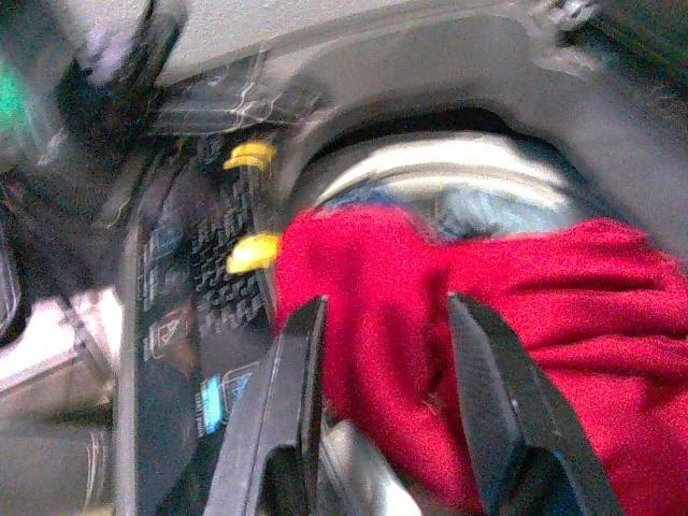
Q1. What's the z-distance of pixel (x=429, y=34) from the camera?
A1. 39.3 cm from the camera.

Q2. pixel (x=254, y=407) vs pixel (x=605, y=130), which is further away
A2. It's pixel (x=605, y=130).

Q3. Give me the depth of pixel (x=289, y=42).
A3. Maybe 37.9 cm.

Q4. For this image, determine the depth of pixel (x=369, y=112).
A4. Around 42.6 cm.

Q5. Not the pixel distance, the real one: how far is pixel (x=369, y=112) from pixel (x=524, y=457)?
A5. Approximately 39.6 cm.

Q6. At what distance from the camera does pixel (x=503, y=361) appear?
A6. Depth: 8.1 cm.

